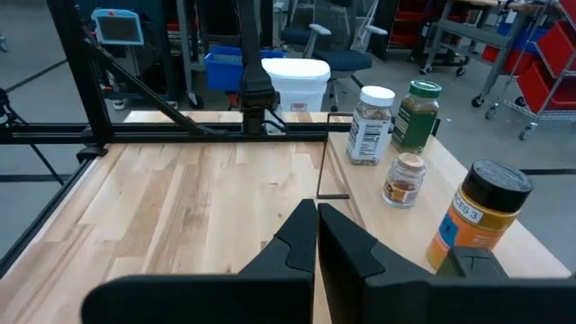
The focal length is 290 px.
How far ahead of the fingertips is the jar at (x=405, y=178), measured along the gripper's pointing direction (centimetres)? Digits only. 21.8
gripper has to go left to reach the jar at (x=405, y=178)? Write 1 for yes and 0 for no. 0
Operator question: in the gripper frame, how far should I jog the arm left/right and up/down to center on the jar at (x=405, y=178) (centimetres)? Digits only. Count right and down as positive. 12.5, 8.0
